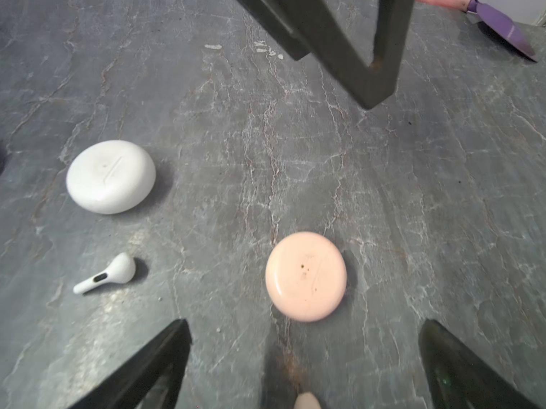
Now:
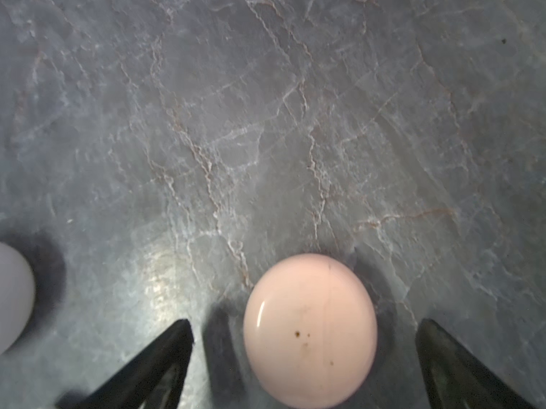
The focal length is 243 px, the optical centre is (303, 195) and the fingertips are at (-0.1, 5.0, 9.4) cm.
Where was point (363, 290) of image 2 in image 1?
[344, 266]
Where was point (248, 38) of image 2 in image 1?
[322, 121]
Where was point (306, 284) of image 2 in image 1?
[315, 244]
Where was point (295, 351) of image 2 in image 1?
[298, 274]
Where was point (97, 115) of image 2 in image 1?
[226, 120]
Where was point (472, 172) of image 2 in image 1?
[424, 240]
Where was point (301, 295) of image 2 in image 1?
[311, 248]
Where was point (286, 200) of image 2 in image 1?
[313, 207]
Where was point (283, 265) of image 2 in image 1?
[303, 233]
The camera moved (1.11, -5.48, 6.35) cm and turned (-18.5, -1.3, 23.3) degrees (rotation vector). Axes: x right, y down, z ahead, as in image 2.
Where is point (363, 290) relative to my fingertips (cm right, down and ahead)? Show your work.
Same point in image 1: (344, 266)
Lens distortion: small
Corrected for the turn = (344, 266) rotated by (18.5, 1.3, -23.3) degrees = (357, 165)
Disparity in y = 165 - 290 = -125 px
Pixels from centre = 165 - 195 = -30 px
Depth = (focal length × move down - pixels from centre × move ahead) / disparity = (243 × (-5.48) - (-30) × 6.35) / (-125) = (-1331.64 - (-190.5)) / (-125) = -1141.14 / (-125) = 9.1 cm
Right of the camera ≈ 2.3 cm
Down from the camera ≈ 3.3 cm
Offset = (right, down, depth) - fingertips = (2.3, 3.3, 9.1) - (-0.1, 5.0, 9.4) = (2.4, -1.7, -0.3) cm
Would the fingertips close on that exact spot? maybe
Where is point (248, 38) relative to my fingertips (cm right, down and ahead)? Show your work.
Same point in image 1: (322, 121)
Lens distortion: small, but non-square pixels can throw off triangulation
Depth ≈ 12.7 cm
Right of the camera ≈ -2.9 cm
Down from the camera ≈ -7.7 cm
Offset = (right, down, depth) - fingertips = (-2.9, -7.7, 12.7) - (-0.1, 5.0, 9.4) = (-2.8, -12.7, 3.3) cm
Would the fingertips close on that exact spot? no
